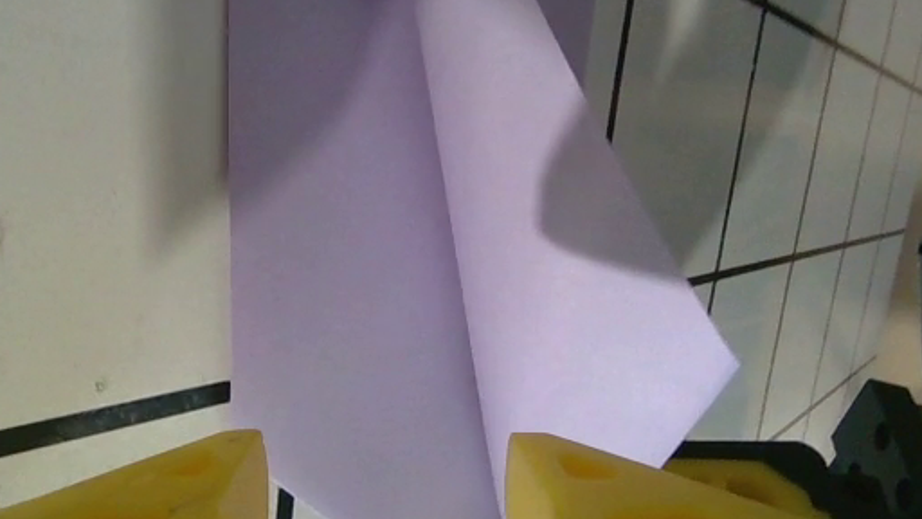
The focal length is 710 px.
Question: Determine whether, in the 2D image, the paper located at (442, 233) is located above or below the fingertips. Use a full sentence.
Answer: In the 2D image, the paper located at (442, 233) is above the fingertips.

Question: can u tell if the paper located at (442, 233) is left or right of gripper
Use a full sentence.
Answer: Aligning the TCP with the paper located at (442, 233) requires a shift to the right.

